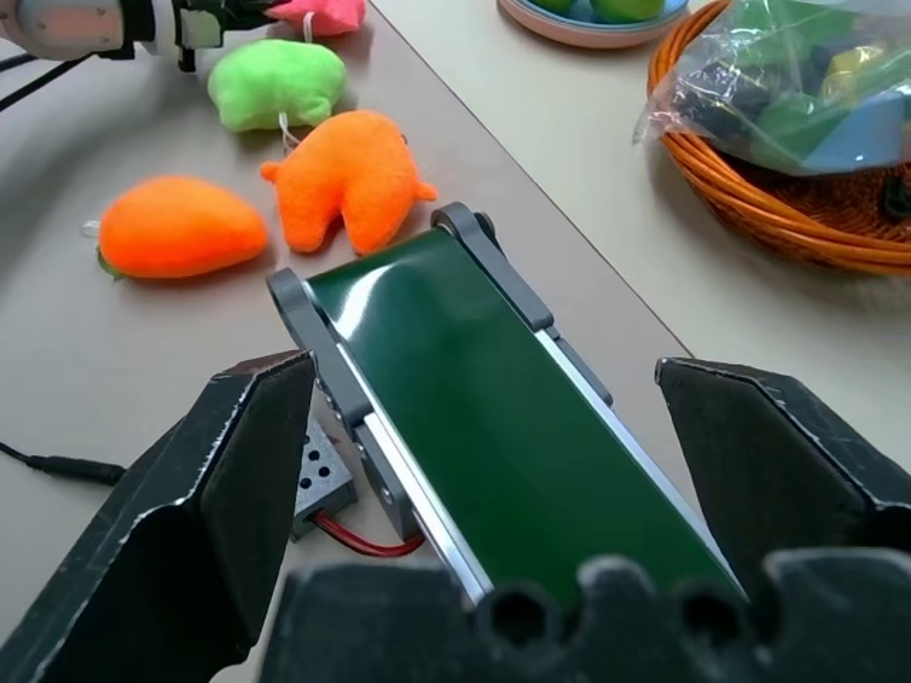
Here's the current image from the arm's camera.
To push the plush toward the toy, should I put my hand on the left or right side of the plush, as seen from the camera?
a. right b. left
b
To avoid crossing, the arm entering from the image's right edge should take which object, the toy or the plush?
a. the plush b. the toy
b
